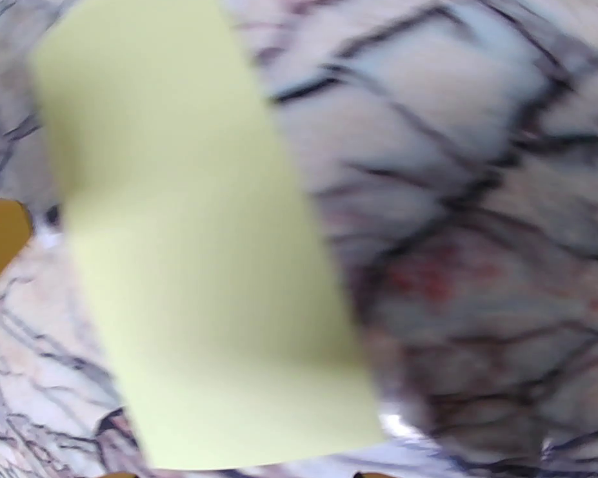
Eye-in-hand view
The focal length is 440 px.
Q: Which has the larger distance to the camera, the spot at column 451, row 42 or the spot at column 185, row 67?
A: The spot at column 185, row 67
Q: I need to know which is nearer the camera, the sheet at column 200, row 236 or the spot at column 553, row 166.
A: The spot at column 553, row 166
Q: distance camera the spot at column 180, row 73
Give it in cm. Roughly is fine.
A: 14 cm
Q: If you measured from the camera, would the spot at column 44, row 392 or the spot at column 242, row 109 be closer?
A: The spot at column 242, row 109
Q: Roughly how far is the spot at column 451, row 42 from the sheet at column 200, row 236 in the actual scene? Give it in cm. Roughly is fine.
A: 10 cm
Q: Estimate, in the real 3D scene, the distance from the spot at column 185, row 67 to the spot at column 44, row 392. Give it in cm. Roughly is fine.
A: 19 cm
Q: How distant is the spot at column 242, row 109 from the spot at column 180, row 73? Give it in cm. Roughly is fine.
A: 3 cm
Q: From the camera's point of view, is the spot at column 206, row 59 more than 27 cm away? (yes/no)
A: No
